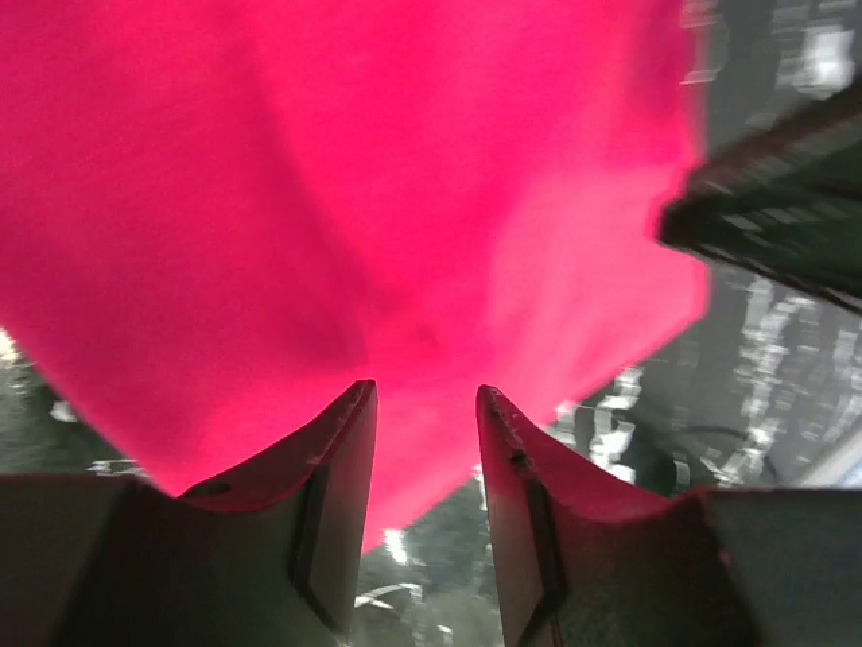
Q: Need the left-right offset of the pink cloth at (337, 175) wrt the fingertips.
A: 23 millimeters to the left.
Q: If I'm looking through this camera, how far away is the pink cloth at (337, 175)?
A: Roughly 135 millimeters.
